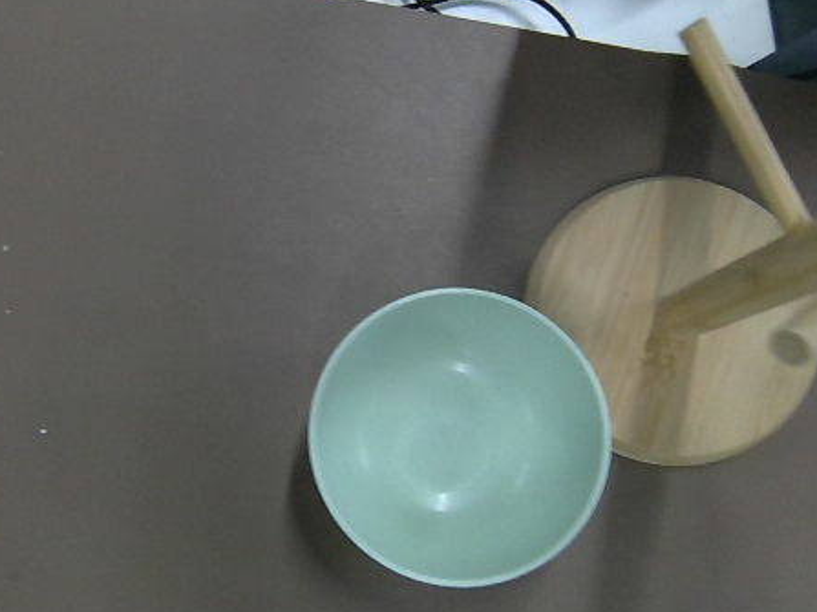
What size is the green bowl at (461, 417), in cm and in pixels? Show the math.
Actual size ≈ 13.4 cm
Edge pixels: (309, 437), (609, 437)
Size in the image = 609 - 309 = 300 px
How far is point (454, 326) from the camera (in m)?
0.406
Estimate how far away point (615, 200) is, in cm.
43.9
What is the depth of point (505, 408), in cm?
41.9
